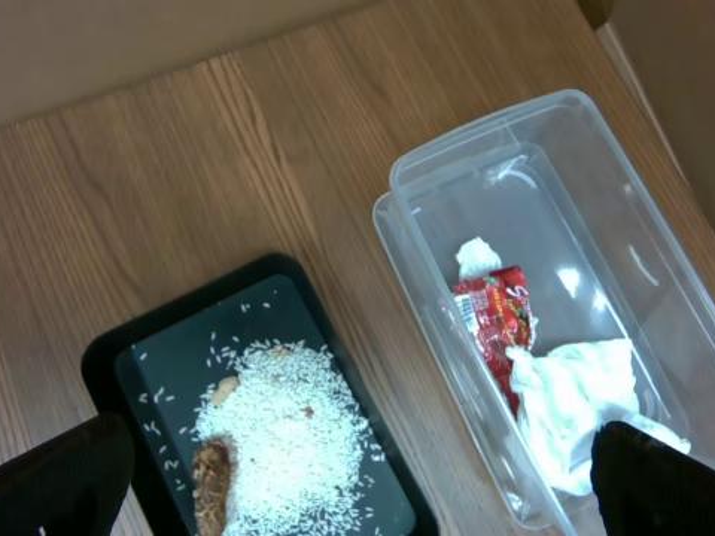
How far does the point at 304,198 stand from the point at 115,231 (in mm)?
169

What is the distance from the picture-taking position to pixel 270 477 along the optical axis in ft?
1.29

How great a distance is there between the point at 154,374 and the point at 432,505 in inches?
10.19

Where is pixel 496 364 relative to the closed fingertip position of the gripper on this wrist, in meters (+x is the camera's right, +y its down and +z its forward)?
(0.112, 0.044, 0.296)

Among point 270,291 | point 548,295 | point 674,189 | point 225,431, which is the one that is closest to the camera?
point 225,431

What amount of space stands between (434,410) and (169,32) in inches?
15.88

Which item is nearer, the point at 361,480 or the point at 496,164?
the point at 361,480

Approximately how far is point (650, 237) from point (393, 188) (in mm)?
215

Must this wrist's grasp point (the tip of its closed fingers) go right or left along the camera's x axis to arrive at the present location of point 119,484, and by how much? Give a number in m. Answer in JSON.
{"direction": "left", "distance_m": 0.046}

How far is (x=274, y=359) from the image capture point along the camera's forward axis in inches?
16.40

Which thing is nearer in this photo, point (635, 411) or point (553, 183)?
point (635, 411)

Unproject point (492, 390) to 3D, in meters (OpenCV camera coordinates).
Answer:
(0.097, 0.089, 0.346)

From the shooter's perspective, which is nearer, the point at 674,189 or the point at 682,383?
the point at 682,383

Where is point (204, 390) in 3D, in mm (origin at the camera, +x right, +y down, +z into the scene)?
(-127, 103, 405)

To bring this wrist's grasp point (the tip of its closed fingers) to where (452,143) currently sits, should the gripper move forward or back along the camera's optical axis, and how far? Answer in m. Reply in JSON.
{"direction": "forward", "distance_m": 0.290}

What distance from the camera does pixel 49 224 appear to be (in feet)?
1.39

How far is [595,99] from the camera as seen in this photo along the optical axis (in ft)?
1.70

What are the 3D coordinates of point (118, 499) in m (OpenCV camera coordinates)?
(-0.045, 0.044, 0.091)

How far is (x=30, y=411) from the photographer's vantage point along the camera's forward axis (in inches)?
15.35

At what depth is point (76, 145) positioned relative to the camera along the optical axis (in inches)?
17.36

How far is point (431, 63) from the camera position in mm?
503

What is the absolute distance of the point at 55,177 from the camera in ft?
1.42

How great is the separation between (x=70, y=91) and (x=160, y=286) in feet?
0.64

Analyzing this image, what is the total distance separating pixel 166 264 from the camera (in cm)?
42.6

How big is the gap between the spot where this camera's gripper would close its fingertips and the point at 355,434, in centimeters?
33.4

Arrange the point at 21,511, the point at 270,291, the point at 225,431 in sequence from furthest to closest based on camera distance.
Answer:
the point at 270,291 > the point at 225,431 > the point at 21,511

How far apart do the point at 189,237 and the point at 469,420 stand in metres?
0.30
